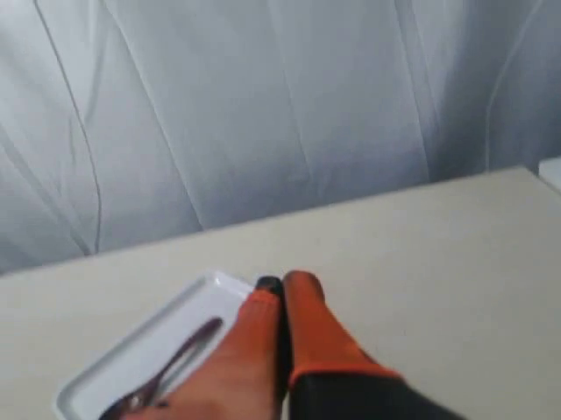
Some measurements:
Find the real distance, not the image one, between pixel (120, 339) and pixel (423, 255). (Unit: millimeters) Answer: About 418mm.
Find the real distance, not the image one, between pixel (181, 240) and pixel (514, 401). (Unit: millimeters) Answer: About 546mm.
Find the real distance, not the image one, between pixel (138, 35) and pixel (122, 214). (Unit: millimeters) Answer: About 368mm.
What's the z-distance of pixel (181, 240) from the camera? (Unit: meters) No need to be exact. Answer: About 0.77m.
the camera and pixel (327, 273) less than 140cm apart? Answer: Yes.
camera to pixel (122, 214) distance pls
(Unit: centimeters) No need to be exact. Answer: About 90cm.
